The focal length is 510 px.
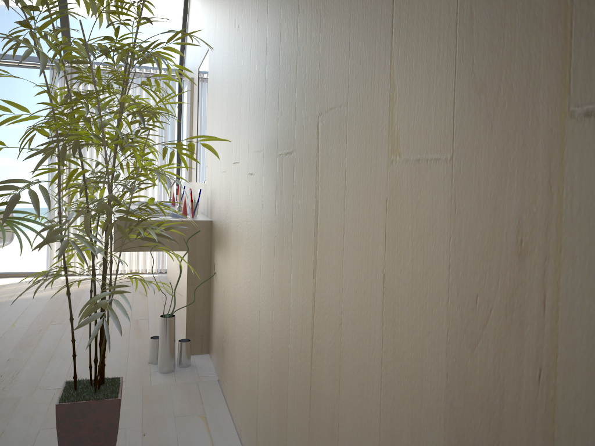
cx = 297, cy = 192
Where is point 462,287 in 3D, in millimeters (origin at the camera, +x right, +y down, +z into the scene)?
(206, 119, 644)

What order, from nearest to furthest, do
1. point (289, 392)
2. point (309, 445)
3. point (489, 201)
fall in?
point (489, 201), point (309, 445), point (289, 392)

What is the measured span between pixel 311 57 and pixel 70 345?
8.50 feet

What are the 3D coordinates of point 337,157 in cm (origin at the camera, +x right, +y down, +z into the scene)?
(8, -7, 107)

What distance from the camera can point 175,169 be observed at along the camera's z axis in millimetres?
15195

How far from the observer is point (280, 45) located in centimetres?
154

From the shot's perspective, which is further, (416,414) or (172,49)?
(172,49)

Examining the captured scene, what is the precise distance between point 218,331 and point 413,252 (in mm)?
2041

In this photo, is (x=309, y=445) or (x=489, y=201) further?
(x=309, y=445)

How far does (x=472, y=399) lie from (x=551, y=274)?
8.2 inches

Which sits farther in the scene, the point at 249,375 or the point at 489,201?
the point at 249,375

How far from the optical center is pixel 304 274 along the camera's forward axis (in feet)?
4.16

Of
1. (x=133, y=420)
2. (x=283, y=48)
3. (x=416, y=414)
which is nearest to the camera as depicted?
(x=416, y=414)

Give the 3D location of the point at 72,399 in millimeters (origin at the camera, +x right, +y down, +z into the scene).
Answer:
(-739, 684, 1692)

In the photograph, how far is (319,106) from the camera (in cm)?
118

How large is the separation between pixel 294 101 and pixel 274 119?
222mm

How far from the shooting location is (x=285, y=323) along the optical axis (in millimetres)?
1428

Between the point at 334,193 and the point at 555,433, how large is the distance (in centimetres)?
65

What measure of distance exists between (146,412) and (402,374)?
1.78 meters

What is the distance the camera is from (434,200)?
708mm

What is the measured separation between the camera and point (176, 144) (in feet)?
5.61

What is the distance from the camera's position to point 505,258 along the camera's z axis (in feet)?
1.86

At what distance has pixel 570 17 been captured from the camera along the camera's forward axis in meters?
0.49
